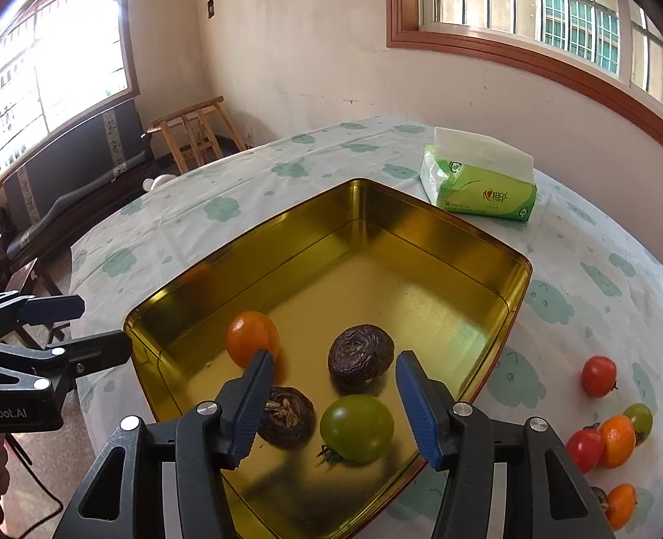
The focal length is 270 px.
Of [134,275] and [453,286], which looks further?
[134,275]

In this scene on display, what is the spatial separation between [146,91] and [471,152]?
2890 millimetres

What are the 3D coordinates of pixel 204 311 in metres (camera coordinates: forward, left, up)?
(0.194, 0.098, -0.031)

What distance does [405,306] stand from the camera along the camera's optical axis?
20.0 centimetres

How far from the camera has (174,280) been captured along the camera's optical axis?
161 millimetres

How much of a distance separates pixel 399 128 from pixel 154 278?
1.796 feet

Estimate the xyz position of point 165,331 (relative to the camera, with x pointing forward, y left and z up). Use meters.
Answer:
(0.171, 0.122, -0.044)

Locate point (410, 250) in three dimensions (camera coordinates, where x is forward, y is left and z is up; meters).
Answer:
(0.243, -0.072, 0.018)

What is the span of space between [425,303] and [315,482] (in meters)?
0.147

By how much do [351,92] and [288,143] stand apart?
0.706 meters

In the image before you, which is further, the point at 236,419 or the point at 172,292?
the point at 172,292

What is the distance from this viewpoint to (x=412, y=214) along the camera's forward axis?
0.228 meters

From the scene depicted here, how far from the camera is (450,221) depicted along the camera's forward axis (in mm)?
202

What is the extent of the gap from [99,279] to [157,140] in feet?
8.713

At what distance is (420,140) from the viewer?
0.484 meters

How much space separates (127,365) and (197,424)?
0.547 feet

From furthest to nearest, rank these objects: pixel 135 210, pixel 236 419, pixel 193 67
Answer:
pixel 193 67 > pixel 135 210 > pixel 236 419

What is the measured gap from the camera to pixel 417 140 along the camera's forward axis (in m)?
0.481

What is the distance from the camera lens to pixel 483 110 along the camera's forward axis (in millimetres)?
605

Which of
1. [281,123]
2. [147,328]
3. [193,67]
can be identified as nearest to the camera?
[147,328]

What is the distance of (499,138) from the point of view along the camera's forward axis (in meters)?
0.614

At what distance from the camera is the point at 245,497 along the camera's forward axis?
10.7cm

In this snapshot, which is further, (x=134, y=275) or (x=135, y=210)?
(x=135, y=210)
